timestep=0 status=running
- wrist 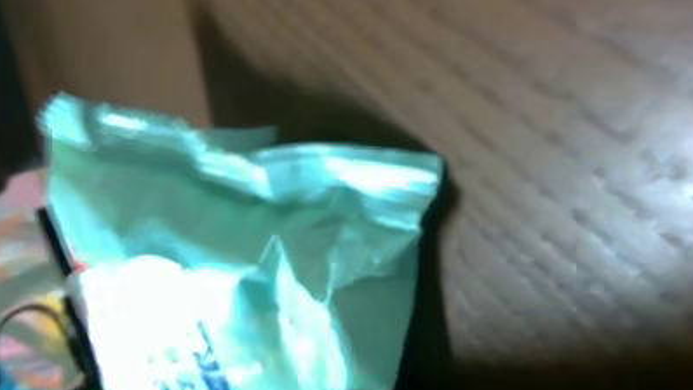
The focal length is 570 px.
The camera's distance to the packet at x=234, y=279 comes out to 8.9 centimetres.
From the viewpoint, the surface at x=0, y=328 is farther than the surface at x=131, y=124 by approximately 99.0 centimetres.
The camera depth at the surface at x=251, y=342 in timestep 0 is 9.4 centimetres.
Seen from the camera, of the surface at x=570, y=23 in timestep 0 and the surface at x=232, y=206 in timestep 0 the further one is the surface at x=232, y=206 in timestep 0.
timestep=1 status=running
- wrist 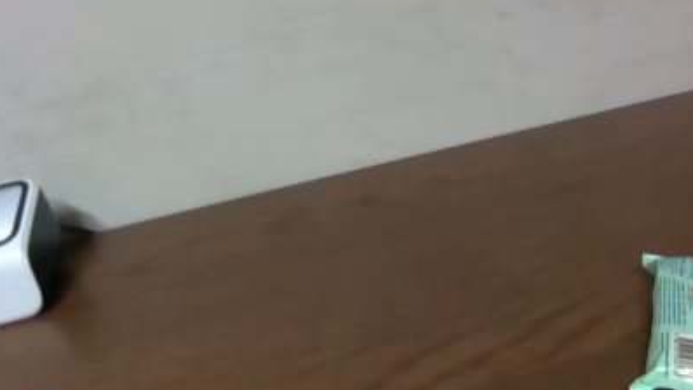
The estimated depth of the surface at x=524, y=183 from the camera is 53.1 centimetres.
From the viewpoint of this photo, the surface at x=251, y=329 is 40.5 centimetres away.
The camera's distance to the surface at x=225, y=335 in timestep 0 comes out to 9.6 centimetres.
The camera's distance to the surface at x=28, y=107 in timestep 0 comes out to 41.2 centimetres.
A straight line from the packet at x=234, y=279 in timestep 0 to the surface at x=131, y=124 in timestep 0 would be 3.6 centimetres long.
